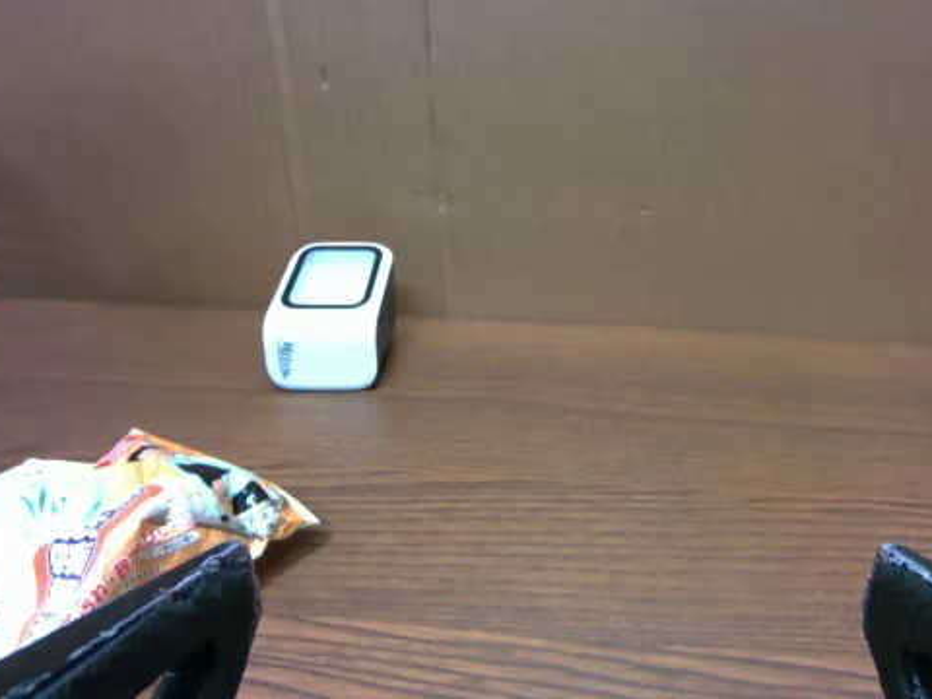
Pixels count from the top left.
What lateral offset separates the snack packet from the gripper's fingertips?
About 23.4 centimeters left, I think.

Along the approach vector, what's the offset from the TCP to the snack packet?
Approximately 16.0 centimeters.

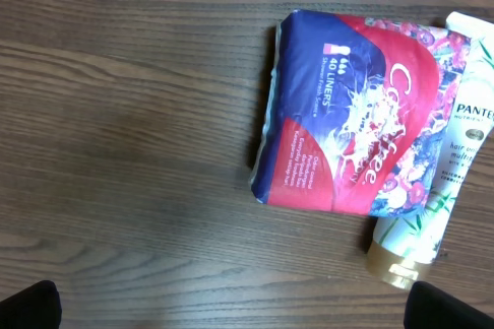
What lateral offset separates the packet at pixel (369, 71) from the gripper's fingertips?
About 9.1 centimeters right, I think.

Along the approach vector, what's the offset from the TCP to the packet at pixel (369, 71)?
Approximately 14.8 centimeters.

